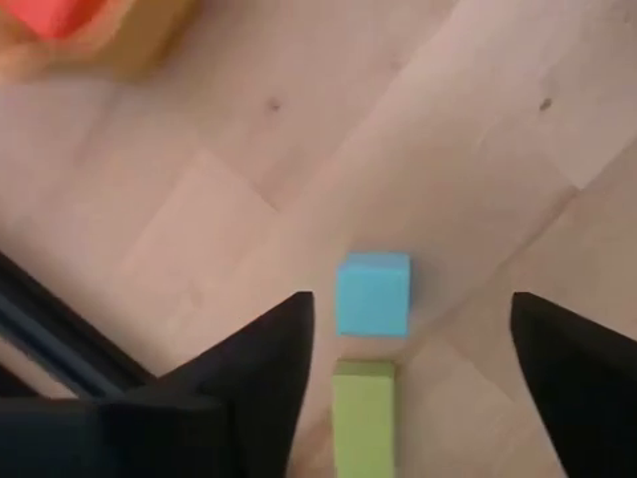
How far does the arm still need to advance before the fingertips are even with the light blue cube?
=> 0.060 meters
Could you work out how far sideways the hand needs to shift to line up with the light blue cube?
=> 0.009 meters left
